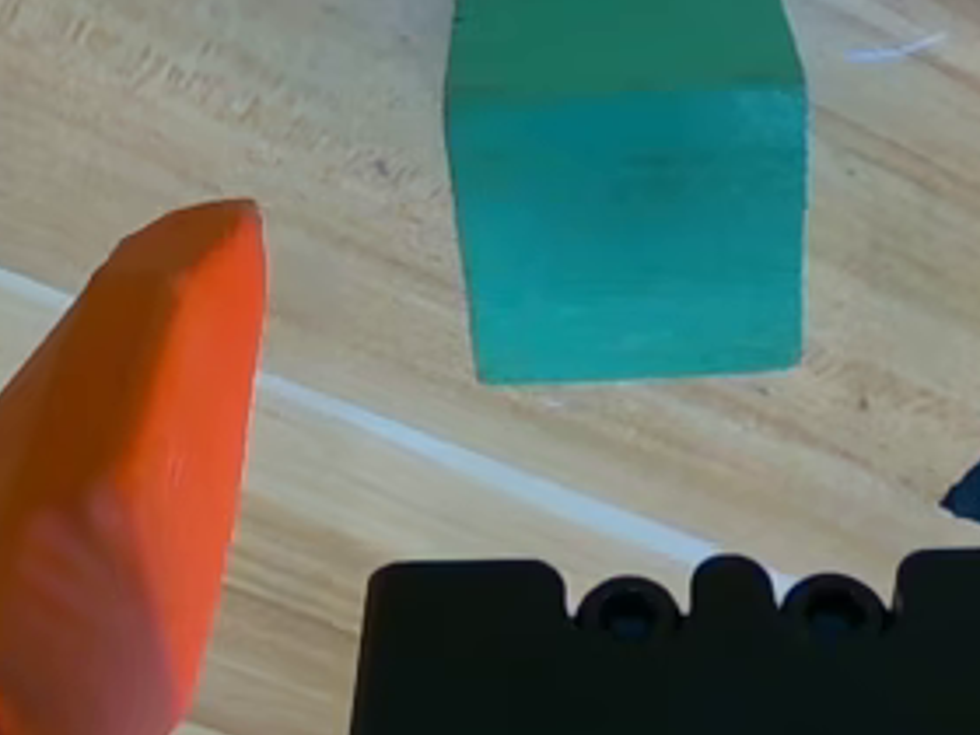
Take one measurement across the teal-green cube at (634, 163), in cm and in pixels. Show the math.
Actual span ~ 3.9 cm
Endpoints: (452, 174), (805, 153)
Span in the image = sqrt((805 - 452)**2 + (174 - 153)**2) = 354 px
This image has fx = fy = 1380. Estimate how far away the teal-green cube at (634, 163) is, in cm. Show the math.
Distance from the camera = focal length * actual span / span in the image = 1380 * 3.9 / 354 = 15.2 cm
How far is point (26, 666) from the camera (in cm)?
8.8
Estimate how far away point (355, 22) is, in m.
0.190
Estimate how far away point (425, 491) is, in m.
0.236
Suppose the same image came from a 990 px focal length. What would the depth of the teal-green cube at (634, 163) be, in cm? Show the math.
Distance from the camera = focal length * actual span / span in the image = 990 * 3.9 / 354 = 10.9 cm
